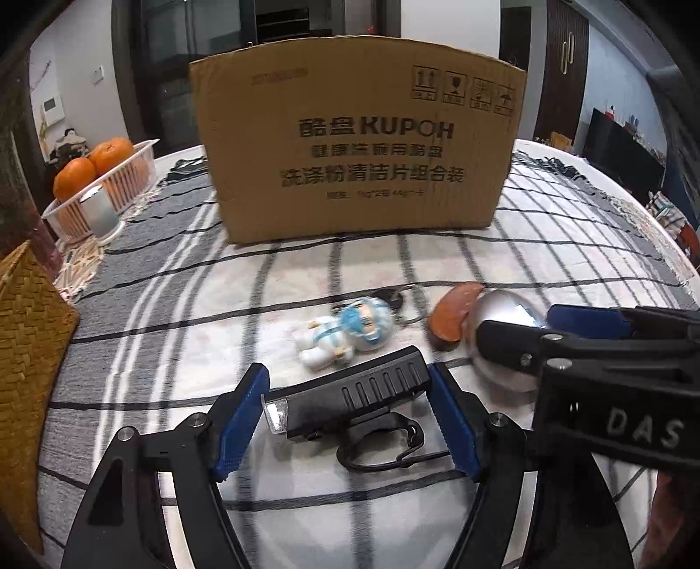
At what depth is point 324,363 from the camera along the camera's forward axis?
0.13 metres

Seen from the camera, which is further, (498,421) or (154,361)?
(154,361)

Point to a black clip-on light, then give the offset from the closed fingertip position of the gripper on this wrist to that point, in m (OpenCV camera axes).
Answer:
(350, 394), offset (0.002, 0.004, -0.028)

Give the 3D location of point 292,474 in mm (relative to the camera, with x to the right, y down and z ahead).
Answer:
(-24, 79, 100)

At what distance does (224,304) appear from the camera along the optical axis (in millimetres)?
166

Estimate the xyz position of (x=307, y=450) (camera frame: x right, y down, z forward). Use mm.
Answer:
(-18, 69, 108)

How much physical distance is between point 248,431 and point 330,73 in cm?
18.2

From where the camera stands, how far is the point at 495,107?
13.0 cm

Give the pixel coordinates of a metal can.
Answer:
[99,206]

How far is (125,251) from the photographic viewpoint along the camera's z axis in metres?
0.22

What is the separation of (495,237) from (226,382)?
23.8 cm

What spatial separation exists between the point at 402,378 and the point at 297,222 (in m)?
0.14

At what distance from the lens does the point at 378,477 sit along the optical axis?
99mm

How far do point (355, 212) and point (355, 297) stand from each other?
0.07 m

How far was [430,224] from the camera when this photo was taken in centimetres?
20.8

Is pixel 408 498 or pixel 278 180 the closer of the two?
pixel 408 498

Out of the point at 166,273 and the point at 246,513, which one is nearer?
the point at 246,513

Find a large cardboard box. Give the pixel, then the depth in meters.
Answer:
(355, 145), 0.152 meters

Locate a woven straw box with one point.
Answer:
(31, 350)

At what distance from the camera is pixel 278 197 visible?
0.17 m

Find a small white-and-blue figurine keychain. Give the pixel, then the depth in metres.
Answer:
[346,333], 0.127 metres

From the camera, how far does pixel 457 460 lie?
0.239 feet
